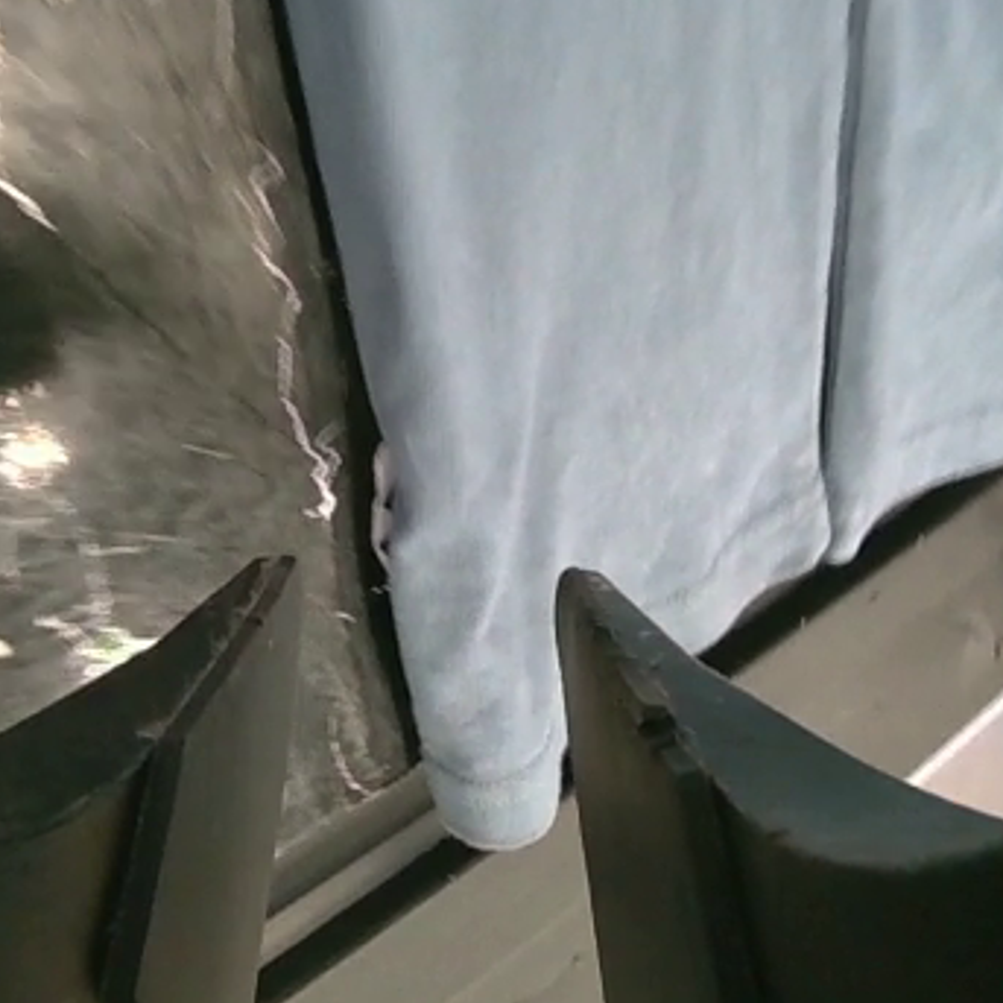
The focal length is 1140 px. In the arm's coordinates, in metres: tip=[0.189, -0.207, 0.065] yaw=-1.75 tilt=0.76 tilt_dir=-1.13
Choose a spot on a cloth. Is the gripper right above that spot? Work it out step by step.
Cloth: at (694, 33)
Where the gripper would land: (213, 430)
Gap right in the picture ≈ 0.103 m
Gap up in the picture ≈ 0.058 m
Picture right, in the arm's axes = (cos(yaw), sin(yaw)) = (cos(-1.75), sin(-1.75)) = (-0.178, -0.984)
Picture up, in the arm's axes = (-sin(yaw), cos(yaw)) = (0.984, -0.178)
Move = gap right × picture right + gap up × picture up = 0.103 × (-0.178, -0.984) + 0.058 × (0.984, -0.178) = (0.039, -0.112) m
New position = tip + move = (0.189, -0.207) + (0.039, -0.112) = (0.228, -0.319) m
Distance to move = √(0.039² + (-0.112)²) = 0.119 m
Lined up (within 0.02 m)? 0.119 ≥ 0.02, so no
